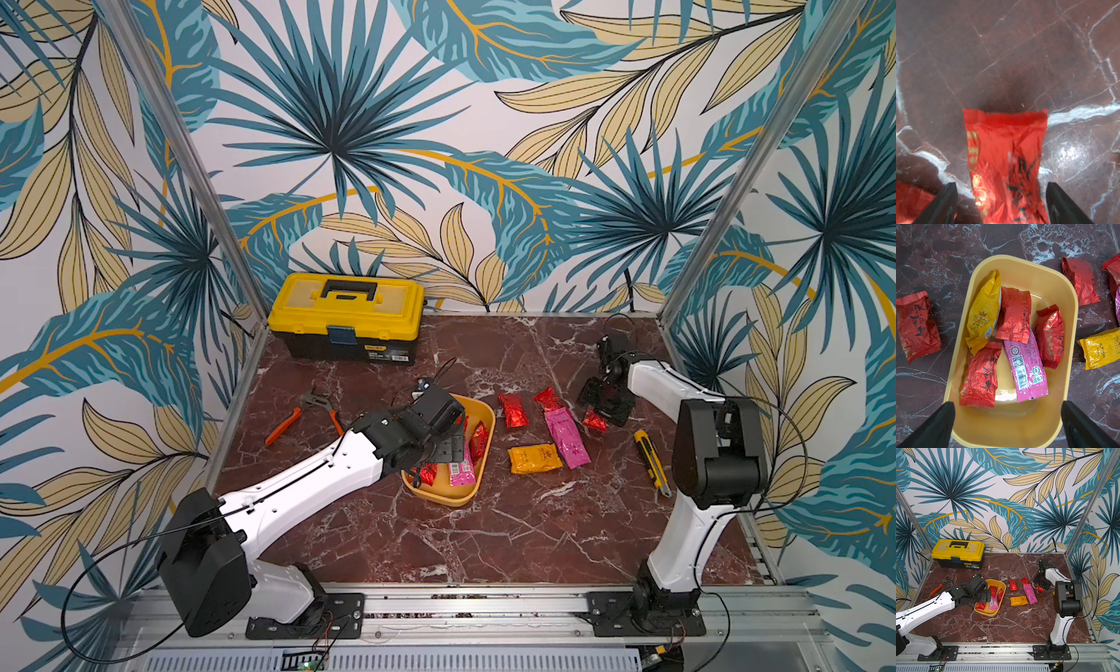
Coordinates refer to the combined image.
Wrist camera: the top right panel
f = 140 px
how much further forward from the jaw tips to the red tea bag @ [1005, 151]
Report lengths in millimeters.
Approximately 7 mm.
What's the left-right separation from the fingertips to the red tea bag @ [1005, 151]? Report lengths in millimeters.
3 mm to the right.
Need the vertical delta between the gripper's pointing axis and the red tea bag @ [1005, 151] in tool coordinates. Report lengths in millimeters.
25 mm up.
